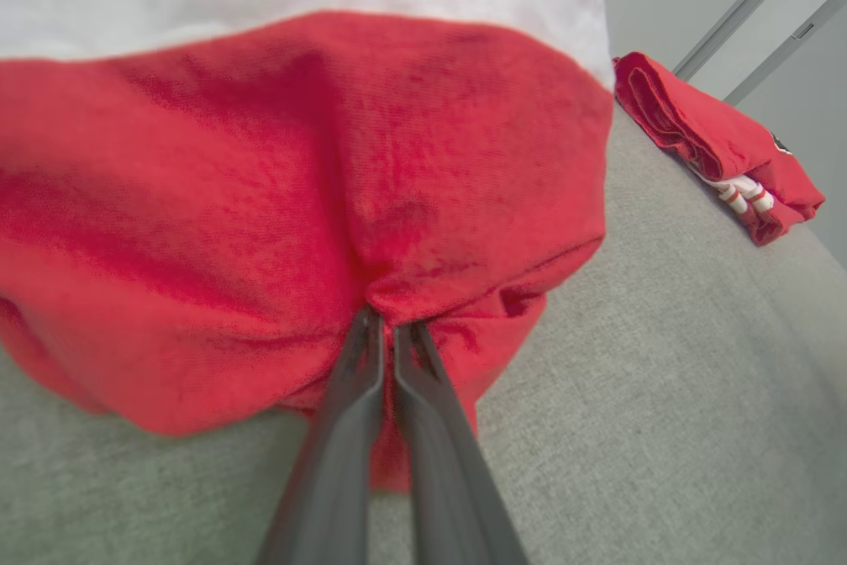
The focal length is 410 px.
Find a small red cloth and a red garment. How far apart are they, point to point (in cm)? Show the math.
Small red cloth: pixel (688, 120), depth ≈ 28.8 cm
Red garment: pixel (210, 280), depth ≈ 9.1 cm
Offset across the image ≈ 27.4 cm
Depth offset = 28.8 − 9.1 = 19.7 cm
Straight-line distance = √(offset across the image² + depth offset²) = √(27.4² + 19.7²) = 33.7 cm
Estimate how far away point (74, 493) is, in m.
0.08
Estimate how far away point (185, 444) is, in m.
0.10
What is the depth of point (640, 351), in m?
0.17
